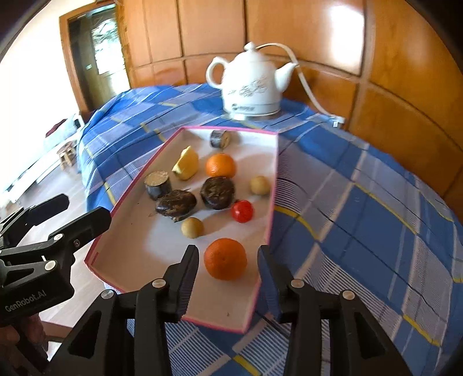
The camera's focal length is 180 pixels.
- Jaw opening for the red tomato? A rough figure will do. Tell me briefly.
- Close to 1 in.
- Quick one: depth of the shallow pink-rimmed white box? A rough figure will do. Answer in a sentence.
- I'd estimate 9 in.
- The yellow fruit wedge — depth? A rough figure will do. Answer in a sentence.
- Its depth is about 10 in.
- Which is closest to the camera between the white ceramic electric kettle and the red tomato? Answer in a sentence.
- The red tomato is in front.
